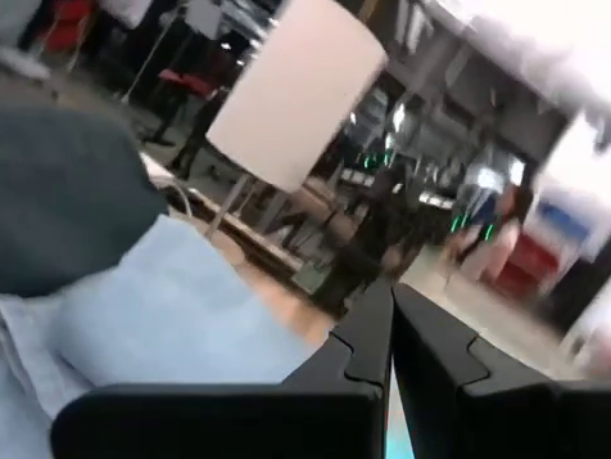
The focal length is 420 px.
Quick one: depth of the spot at pixel (272, 174)? (Unit: centimeters) A rough figure will do. 63
Estimate how far the spot at pixel (272, 174) lies from the spot at pixel (137, 331) in the physical scene. (Unit: centimeters) A rough figure will do. 36
camera to the spot at pixel (318, 340) distance pls
(Unit: centimeters) A rough figure will do. 68
The spot at pixel (318, 340) is how far from the spot at pixel (96, 157)? (Unit: centimeters) A rough figure will do. 41
Which has the larger depth value, the spot at pixel (412, 372) or the spot at pixel (137, 331)? spot at pixel (137, 331)
Tell me: the spot at pixel (316, 328) or the spot at pixel (96, 157), which is nearer the camera? spot at pixel (96, 157)
